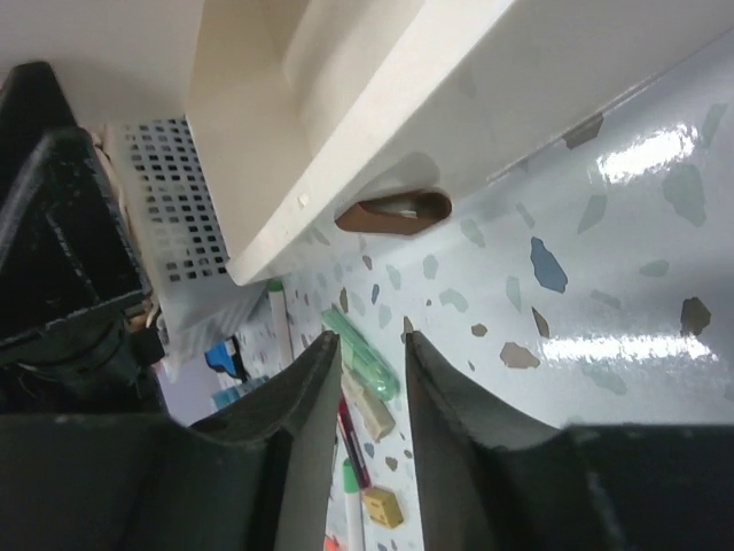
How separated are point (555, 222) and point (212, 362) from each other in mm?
825

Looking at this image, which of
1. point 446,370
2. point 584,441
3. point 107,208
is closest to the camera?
point 584,441

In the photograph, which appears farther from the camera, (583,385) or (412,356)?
(583,385)

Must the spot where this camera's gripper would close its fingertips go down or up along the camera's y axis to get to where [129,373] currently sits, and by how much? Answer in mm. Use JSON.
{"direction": "down", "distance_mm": 42}

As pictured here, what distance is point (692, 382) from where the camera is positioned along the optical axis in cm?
12.9

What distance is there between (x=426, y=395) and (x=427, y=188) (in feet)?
0.261

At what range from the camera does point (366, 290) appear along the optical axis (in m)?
0.286

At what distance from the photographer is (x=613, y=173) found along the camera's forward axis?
0.438ft

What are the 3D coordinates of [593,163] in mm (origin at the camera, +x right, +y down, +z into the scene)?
(67, -36, 137)

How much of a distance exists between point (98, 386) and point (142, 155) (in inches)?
8.21

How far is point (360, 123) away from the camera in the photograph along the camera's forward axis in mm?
106

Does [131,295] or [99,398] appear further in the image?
[99,398]

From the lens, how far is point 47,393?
0.272 metres

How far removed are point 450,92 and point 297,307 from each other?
33.2 cm

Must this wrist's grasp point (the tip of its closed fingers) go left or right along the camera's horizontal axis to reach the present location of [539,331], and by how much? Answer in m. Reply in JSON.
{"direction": "right", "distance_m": 0.064}

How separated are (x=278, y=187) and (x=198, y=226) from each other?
0.168m

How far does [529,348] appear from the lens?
0.180 metres

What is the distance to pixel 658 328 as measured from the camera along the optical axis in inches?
5.25

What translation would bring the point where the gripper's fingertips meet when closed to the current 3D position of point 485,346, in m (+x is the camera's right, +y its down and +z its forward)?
(0.050, 0.011, 0.053)

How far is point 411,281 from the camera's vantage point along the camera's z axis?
0.240m

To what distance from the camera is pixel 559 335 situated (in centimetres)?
16.6

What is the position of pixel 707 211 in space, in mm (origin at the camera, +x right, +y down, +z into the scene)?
(85, -18, 115)

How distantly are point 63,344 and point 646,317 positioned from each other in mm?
262

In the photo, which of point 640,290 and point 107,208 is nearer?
point 640,290

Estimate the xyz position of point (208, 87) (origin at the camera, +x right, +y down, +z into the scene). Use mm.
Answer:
(-96, -111, 256)

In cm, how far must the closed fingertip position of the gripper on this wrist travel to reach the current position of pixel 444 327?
8.4

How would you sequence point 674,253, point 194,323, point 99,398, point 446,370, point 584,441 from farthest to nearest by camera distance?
1. point 194,323
2. point 99,398
3. point 674,253
4. point 446,370
5. point 584,441
